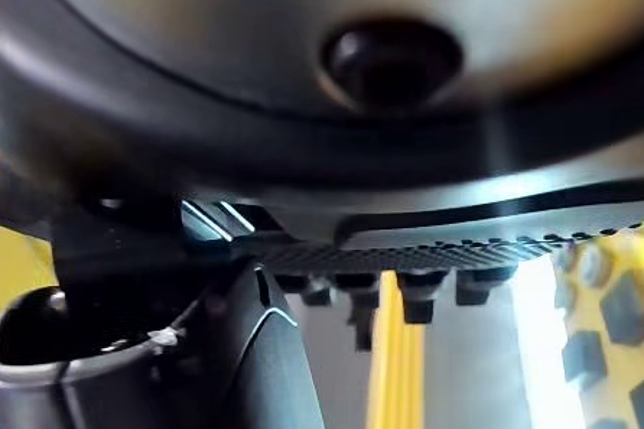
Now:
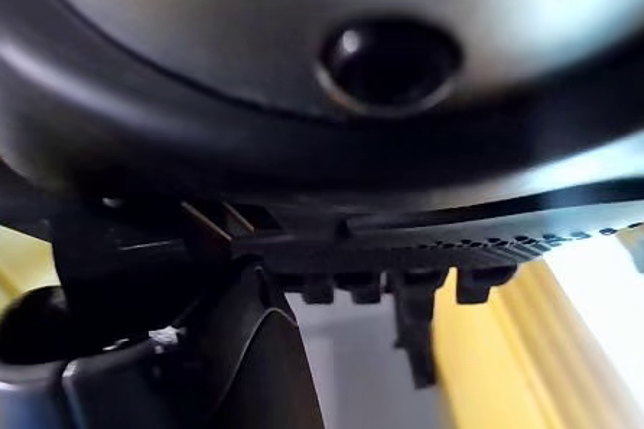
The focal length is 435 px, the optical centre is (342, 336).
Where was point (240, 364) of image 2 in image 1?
on the gripper
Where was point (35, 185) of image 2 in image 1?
on the gripper
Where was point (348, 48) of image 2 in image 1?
on the gripper
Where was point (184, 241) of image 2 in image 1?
on the gripper
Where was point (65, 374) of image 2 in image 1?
on the gripper
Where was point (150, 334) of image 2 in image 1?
on the gripper
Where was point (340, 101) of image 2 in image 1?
on the gripper
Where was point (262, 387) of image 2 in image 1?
on the gripper
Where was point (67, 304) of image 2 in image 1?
on the gripper
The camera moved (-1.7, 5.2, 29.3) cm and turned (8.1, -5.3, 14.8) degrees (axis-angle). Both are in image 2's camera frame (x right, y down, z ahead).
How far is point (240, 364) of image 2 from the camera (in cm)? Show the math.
In image 1: it moves with the camera, so can't triangulate
Depth by eye ≈ 6.1 cm
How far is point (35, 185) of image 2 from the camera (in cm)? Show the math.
In image 1: it moves with the camera, so can't triangulate
Depth by eye ≈ 6.2 cm
